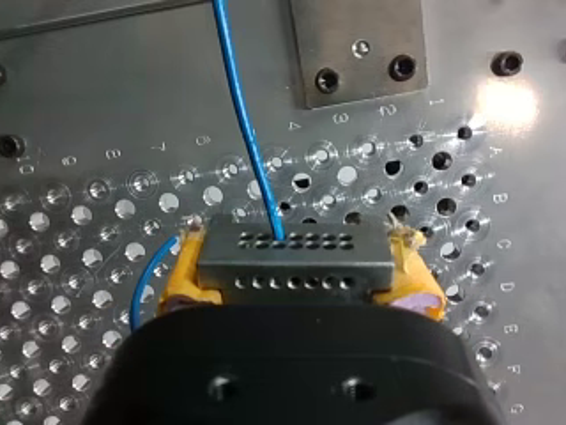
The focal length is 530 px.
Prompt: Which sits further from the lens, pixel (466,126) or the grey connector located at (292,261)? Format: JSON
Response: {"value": "pixel (466,126)"}

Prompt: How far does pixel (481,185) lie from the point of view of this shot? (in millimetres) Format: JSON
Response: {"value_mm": 228}

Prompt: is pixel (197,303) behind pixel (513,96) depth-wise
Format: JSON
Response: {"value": false}

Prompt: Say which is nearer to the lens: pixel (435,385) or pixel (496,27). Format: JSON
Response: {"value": "pixel (435,385)"}

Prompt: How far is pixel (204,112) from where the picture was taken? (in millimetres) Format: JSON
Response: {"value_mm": 230}

